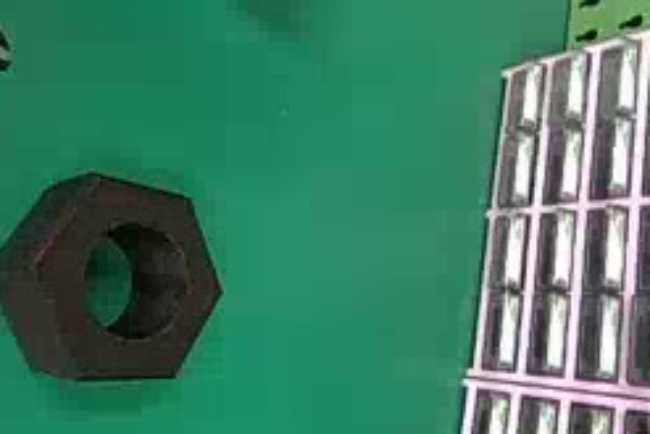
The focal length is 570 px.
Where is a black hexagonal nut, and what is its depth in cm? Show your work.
Pixel: (96, 209)
Edge pixels: (100, 177), (107, 376)
Apparent span = sqrt((107 - 100)**2 + (376 - 177)**2) = 199 px
True span ~ 8.3 cm
Distance from the camera = focal length * true span / apparent span = 570 * 8.3 / 199 = 23.8 cm
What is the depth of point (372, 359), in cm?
44.3
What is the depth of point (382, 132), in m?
0.455
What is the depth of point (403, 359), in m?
0.473
